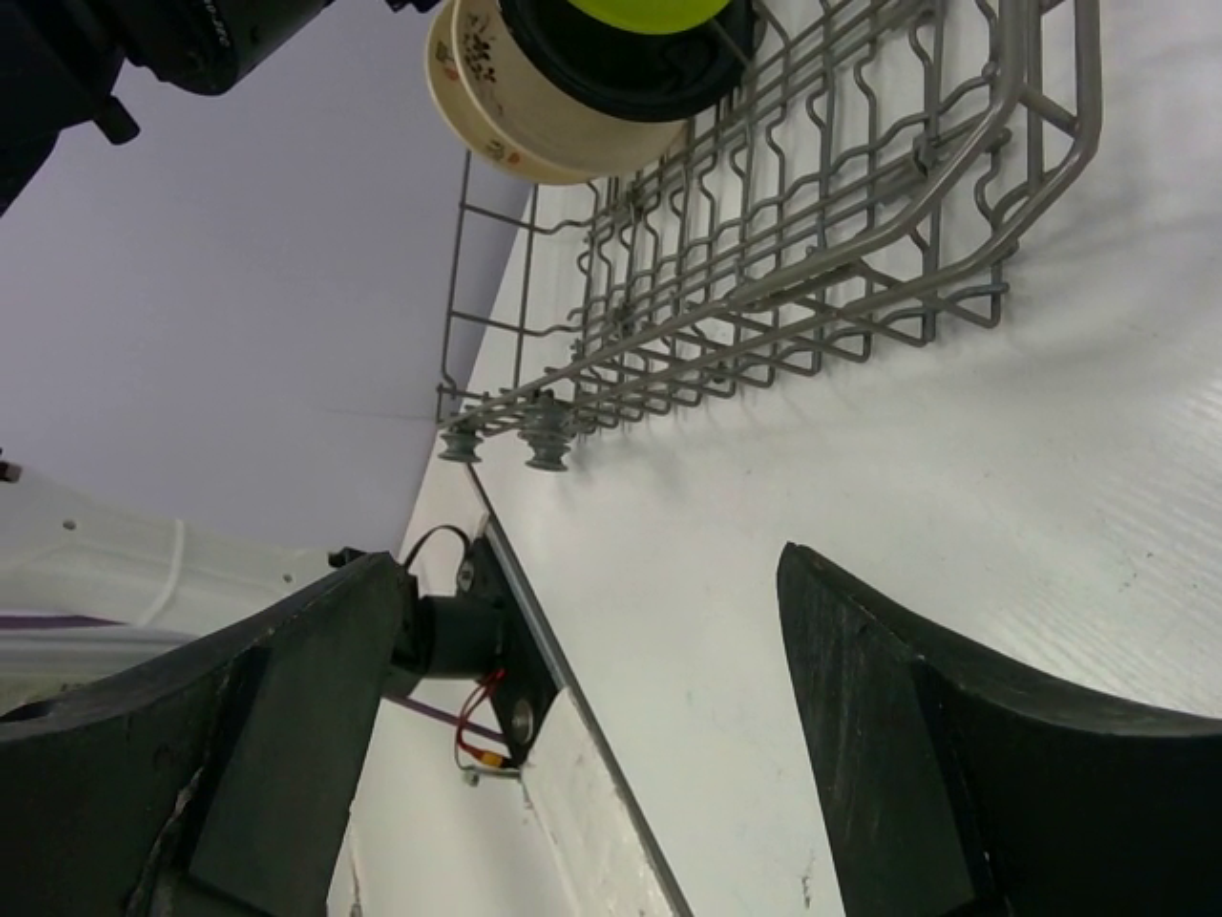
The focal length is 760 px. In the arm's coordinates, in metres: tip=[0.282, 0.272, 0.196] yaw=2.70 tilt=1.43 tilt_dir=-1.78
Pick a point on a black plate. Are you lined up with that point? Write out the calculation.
Black plate: pixel (634, 77)
Where the gripper would land if it went straight down: (1060, 640)
Error right in the image ≈ -0.098 m
Error up in the image ≈ 0.296 m
Image right, in the arm's axes = (cos(yaw), sin(yaw)) = (cos(2.70), sin(2.70)) = (-0.904, 0.427)
Image up, in the arm's axes = (-sin(yaw), cos(yaw)) = (-0.427, -0.904)
Move = error right × image right + error up × image up = -0.098 × (-0.904, 0.427) + 0.296 × (-0.427, -0.904) = (-0.038, -0.309) m
Goal = tip + move = (0.282, 0.272) + (-0.038, -0.309) = (0.244, -0.037) m
Distance to move = √((-0.038)² + (-0.309)²) = 0.311 m
Lined up (within 0.02 m)? 0.311 ≥ 0.02, so no
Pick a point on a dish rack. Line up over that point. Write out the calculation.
Dish rack: pixel (850, 205)
Where the gripper would land if it went straight down: (1060, 640)
Error right in the image ≈ -0.035 m
Error up in the image ≈ 0.193 m
Image right, in the arm's axes = (cos(yaw), sin(yaw)) = (cos(2.70), sin(2.70)) = (-0.904, 0.427)
Image up, in the arm's axes = (-sin(yaw), cos(yaw)) = (-0.427, -0.904)
Move = error right × image right + error up × image up = -0.035 × (-0.904, 0.427) + 0.193 × (-0.427, -0.904) = (-0.051, -0.189) m
Goal = tip + move = (0.282, 0.272) + (-0.051, -0.189) = (0.231, 0.083) m
Distance to move = √((-0.051)² + (-0.189)²) = 0.196 m
Lined up before moving (within 0.02 m)? 0.196 ≥ 0.02, so no
